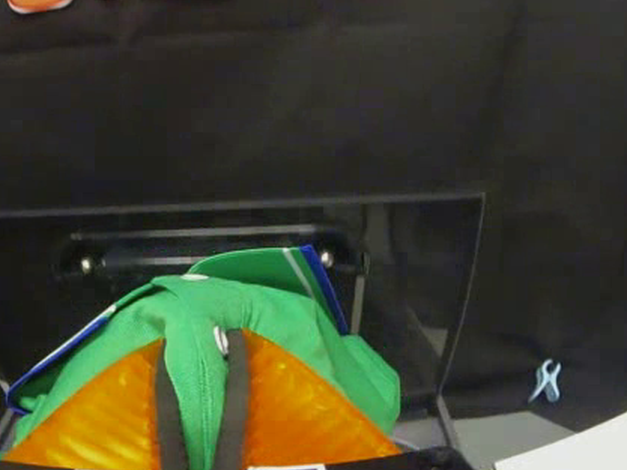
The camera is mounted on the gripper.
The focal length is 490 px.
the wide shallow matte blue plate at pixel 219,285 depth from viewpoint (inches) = Wide shallow matte blue plate not found
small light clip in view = Yes
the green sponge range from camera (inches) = Not visible
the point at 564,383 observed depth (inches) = 47
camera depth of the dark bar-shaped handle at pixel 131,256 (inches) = 13
